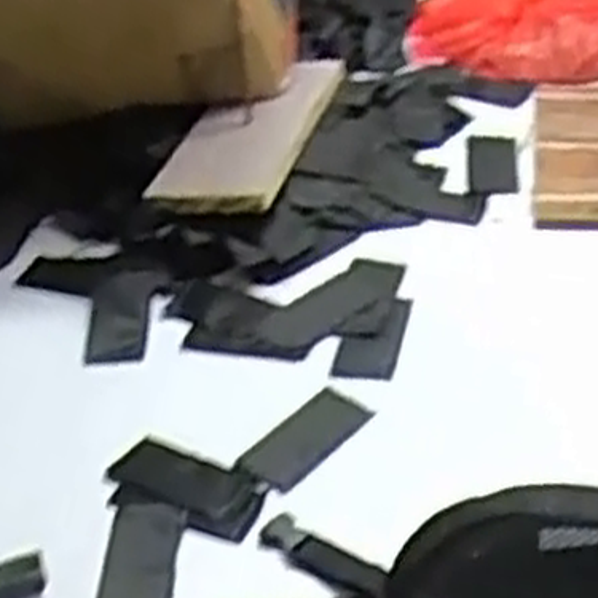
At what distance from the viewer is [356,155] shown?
130.3 cm

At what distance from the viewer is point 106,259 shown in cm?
120.0

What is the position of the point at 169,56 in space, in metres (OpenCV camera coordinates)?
(-0.131, -0.246, 1.264)

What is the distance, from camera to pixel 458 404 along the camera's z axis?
1012 millimetres

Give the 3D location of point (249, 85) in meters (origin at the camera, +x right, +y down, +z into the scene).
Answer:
(-0.052, -0.223, 1.297)

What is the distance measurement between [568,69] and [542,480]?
0.70 m

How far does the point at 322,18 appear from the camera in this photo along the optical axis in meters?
1.45

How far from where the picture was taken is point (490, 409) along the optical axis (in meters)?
1.00

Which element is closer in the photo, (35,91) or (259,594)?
(259,594)

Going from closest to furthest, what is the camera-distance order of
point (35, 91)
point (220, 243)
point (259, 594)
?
point (259, 594) < point (220, 243) < point (35, 91)

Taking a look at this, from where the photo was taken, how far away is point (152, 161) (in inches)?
50.26

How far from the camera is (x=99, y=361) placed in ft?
3.57

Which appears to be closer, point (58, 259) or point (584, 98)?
point (58, 259)

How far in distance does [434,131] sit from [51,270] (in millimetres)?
463

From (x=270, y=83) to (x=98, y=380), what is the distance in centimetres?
40.3

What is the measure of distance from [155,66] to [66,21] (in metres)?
0.10

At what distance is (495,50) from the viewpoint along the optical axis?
147.9 centimetres

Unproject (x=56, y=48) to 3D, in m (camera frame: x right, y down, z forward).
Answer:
(-0.247, -0.254, 1.267)

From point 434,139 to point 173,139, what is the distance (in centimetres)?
29.6

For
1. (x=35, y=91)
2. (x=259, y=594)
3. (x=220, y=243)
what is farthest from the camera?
(x=35, y=91)

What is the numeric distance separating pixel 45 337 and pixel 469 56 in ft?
2.21

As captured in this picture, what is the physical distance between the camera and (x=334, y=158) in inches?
50.64
